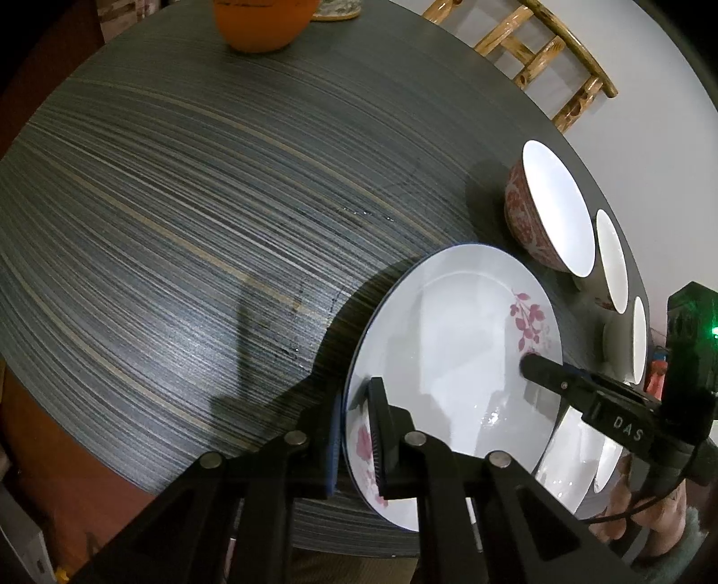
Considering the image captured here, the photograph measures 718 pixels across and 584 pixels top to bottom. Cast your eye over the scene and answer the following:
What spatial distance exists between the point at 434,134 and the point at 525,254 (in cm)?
12.1

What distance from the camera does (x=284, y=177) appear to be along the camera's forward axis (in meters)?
0.134

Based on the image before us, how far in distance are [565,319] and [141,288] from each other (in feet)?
1.082

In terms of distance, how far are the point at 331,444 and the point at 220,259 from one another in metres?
0.097

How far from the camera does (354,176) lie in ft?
0.488

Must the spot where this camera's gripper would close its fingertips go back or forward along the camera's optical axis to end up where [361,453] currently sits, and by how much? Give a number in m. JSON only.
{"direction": "back", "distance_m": 0.022}

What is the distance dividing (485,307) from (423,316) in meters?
0.049

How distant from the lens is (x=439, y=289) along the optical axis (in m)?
0.145

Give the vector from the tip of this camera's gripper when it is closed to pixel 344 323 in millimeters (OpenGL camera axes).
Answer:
(-5, 26, -8)

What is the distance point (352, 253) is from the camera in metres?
0.143

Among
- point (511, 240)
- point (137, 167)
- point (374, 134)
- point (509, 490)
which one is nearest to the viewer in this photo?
point (509, 490)

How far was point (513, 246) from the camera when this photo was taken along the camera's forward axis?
19.0cm

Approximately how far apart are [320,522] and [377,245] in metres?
0.163

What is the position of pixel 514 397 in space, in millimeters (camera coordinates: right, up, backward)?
(111, -64, -161)

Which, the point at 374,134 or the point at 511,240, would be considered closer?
the point at 374,134

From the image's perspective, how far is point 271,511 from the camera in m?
0.047

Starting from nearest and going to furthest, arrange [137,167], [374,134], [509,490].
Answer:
[509,490]
[137,167]
[374,134]

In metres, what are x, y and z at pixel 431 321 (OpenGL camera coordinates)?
(0.041, -0.008, -0.144)

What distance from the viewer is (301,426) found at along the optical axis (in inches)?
3.36

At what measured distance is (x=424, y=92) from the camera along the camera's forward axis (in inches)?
7.15

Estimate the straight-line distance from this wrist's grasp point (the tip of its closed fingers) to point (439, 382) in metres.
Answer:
0.051

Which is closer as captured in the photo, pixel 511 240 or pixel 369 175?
pixel 369 175

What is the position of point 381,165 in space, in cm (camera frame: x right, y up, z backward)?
(1.6, 8.8, -15.6)

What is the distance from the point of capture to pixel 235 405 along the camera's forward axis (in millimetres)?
116

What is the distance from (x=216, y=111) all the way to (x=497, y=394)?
259 mm

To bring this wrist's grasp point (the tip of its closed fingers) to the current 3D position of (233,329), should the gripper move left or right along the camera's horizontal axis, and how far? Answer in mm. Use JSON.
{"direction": "left", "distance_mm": 57}
